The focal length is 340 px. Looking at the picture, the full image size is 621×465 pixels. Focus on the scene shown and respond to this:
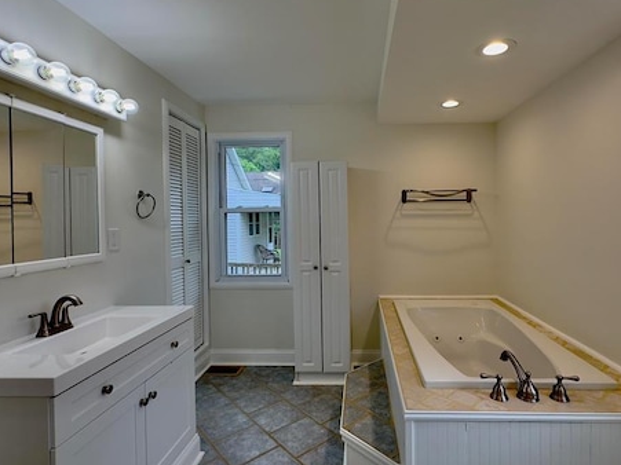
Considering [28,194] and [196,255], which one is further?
[196,255]

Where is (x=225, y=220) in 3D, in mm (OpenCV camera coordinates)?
(-787, -123, 3420)

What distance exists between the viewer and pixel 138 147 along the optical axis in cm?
234

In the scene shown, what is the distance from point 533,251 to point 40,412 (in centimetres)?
266

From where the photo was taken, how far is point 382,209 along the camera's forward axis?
3.06m

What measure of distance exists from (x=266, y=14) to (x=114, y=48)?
990 millimetres

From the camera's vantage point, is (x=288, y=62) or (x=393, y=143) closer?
(x=288, y=62)

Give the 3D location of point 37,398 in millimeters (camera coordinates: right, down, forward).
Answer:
(-829, 511, 1183)

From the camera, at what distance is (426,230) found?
3.01 metres

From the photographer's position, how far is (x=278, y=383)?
9.51 feet

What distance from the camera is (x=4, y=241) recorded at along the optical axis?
151cm

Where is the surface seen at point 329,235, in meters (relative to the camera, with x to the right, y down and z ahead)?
(0.19, 0.02, 2.83)

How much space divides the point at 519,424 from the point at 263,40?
230 centimetres

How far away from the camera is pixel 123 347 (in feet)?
4.80

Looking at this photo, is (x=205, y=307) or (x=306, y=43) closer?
(x=306, y=43)

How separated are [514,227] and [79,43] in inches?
119

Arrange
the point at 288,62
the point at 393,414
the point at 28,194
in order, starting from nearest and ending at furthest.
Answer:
the point at 28,194 → the point at 393,414 → the point at 288,62

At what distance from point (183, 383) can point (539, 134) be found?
264cm

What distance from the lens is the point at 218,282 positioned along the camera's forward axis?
3363mm

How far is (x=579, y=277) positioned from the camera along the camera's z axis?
68.0 inches

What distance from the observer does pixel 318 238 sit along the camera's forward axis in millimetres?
2837

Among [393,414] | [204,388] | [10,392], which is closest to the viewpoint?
[10,392]

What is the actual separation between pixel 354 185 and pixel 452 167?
90cm
